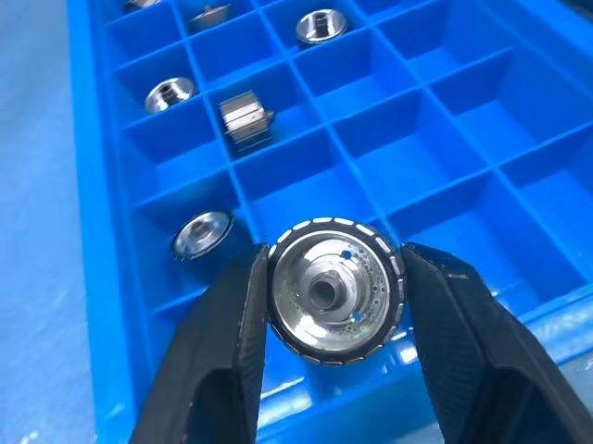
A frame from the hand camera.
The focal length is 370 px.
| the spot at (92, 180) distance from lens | 16.1 cm |
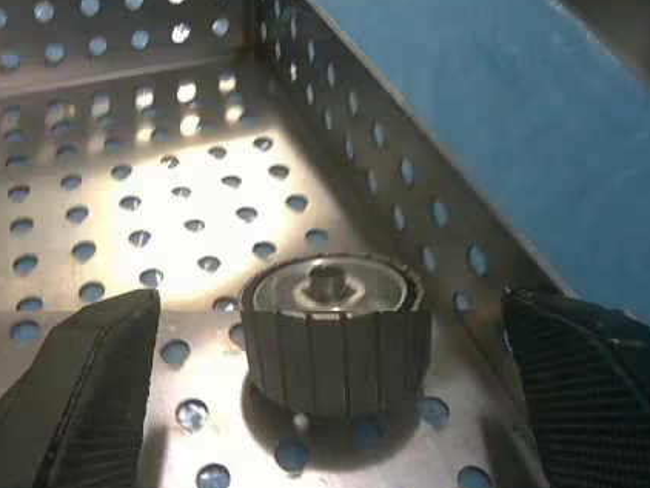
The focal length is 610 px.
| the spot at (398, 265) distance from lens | 11.7 cm |
